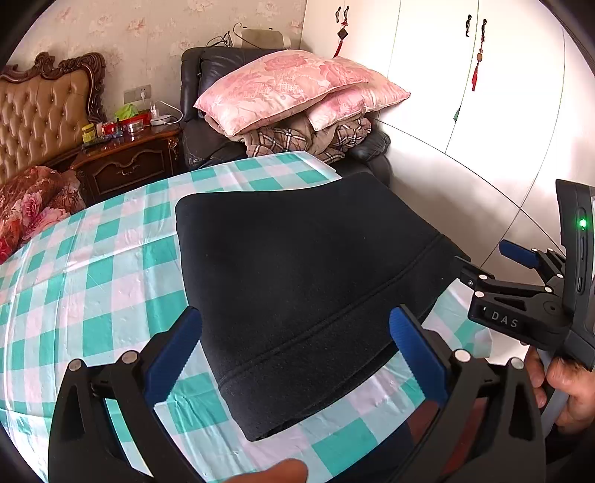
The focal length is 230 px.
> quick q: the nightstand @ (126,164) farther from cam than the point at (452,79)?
yes
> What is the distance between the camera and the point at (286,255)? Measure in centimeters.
24.1 centimeters
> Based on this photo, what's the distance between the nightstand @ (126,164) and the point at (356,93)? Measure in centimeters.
104.1 centimeters
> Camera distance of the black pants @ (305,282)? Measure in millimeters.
215 millimeters
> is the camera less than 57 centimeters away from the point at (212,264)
yes
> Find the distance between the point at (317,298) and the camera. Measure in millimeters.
201 millimeters
